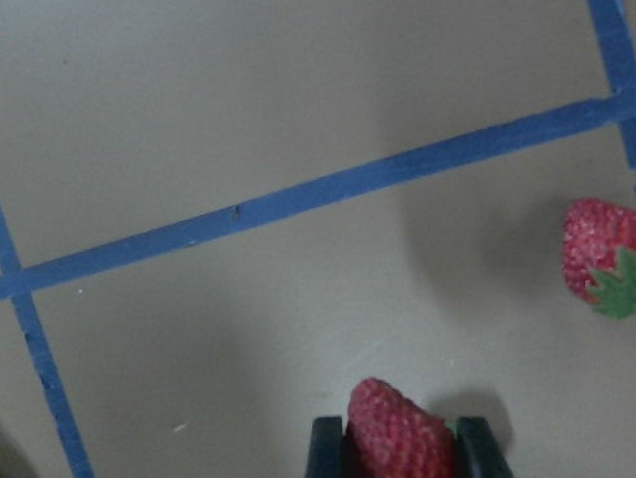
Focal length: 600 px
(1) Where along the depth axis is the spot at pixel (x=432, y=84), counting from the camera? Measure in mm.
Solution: 199 millimetres.
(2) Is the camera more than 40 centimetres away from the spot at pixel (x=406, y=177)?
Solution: No.
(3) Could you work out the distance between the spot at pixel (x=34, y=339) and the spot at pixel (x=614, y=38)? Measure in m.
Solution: 0.242 metres.
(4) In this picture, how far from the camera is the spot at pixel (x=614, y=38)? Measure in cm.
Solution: 18.4 centimetres.
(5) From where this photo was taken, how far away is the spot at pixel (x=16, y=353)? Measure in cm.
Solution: 25.5 centimetres.
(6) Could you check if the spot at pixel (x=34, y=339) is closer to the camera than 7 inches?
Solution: No.
